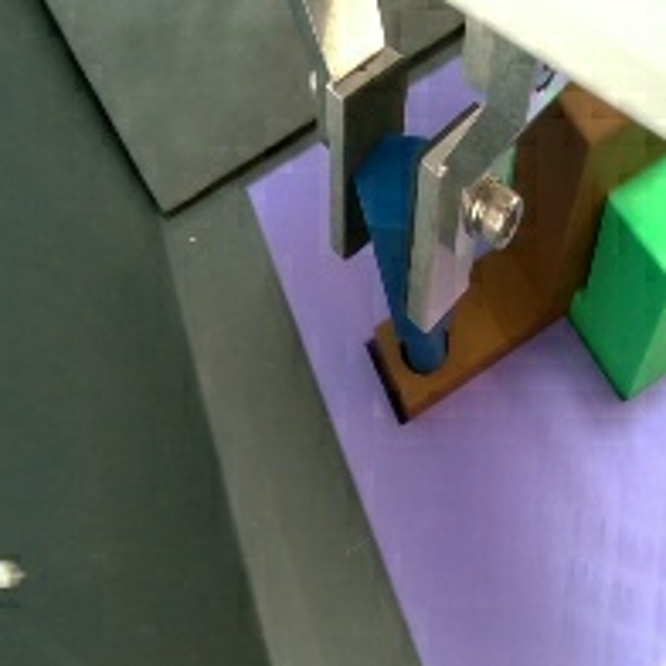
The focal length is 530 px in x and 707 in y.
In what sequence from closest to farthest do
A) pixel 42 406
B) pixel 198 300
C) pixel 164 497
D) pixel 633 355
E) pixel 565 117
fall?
pixel 565 117, pixel 633 355, pixel 42 406, pixel 164 497, pixel 198 300

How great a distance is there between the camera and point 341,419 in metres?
0.211

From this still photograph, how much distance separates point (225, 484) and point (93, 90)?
0.229 m

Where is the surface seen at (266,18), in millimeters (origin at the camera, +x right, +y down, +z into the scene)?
(-43, -154, 357)

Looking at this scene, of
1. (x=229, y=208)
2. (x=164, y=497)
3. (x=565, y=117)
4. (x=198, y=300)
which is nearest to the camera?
(x=565, y=117)

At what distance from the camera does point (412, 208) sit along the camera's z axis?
0.460 ft

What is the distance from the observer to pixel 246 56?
35.8 centimetres

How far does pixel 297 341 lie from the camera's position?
0.982ft

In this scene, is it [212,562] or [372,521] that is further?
[212,562]

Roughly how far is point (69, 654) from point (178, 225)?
242 millimetres

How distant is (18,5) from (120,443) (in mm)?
230

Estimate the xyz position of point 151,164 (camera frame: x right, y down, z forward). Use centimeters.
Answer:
(-11.8, -8.2, 35.8)

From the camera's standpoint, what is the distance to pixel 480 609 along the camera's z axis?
169mm

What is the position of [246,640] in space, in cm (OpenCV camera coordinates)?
(-3.7, 9.9, 22.4)

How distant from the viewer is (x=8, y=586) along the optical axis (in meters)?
0.149

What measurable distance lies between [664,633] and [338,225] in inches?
5.39

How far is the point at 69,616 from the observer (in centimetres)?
16.0

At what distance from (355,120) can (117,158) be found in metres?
0.260

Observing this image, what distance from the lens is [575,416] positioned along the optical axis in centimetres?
18.9

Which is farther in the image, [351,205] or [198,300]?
[198,300]

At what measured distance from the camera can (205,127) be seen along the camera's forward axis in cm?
36.0

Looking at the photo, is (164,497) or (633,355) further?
(164,497)
